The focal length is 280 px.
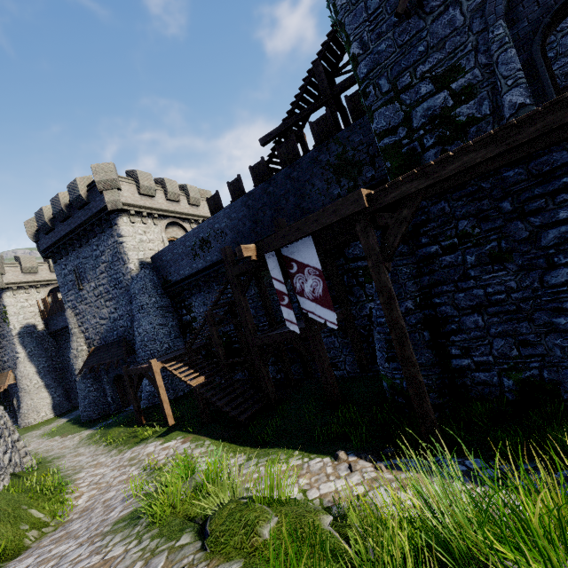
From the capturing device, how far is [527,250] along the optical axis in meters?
6.52

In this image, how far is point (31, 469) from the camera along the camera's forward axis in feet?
40.2

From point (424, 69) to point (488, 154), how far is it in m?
4.56

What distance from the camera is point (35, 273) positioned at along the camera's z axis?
31.2 m

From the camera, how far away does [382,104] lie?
28.1 ft

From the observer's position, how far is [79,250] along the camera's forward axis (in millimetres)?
22297

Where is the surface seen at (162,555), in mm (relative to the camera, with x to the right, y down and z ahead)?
(-1547, 3463, 3627)

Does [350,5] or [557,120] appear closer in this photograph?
[557,120]

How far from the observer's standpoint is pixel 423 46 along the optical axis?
765cm

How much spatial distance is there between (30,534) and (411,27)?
17084mm

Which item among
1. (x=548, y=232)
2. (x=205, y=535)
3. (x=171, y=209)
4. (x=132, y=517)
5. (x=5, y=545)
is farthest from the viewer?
(x=171, y=209)

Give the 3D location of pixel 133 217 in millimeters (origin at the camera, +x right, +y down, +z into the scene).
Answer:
(-10999, -4834, 20766)

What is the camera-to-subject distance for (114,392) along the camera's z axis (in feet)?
72.1

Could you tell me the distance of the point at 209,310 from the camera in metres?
13.6

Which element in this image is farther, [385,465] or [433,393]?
[433,393]

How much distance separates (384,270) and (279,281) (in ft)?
10.6

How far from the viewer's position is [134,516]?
548 cm

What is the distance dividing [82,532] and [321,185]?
13.0 metres

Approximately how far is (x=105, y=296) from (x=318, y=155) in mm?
18737

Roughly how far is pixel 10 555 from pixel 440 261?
1304 cm

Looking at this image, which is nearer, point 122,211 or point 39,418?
point 122,211

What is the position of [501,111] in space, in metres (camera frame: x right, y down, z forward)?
(5.27, -4.17, 6.87)

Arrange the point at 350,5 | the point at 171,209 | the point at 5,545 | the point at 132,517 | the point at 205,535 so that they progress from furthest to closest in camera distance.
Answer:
the point at 171,209, the point at 350,5, the point at 5,545, the point at 132,517, the point at 205,535
